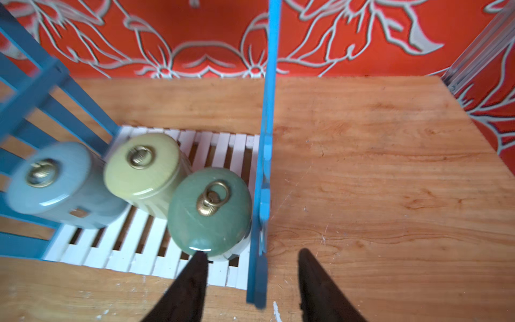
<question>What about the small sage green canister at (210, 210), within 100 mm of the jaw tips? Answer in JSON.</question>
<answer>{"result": true}</answer>
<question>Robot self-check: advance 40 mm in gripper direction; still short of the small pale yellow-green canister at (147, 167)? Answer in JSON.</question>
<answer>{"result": true}</answer>
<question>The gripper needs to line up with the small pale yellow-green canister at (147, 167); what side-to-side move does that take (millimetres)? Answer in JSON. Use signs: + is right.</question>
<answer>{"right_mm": -109}</answer>
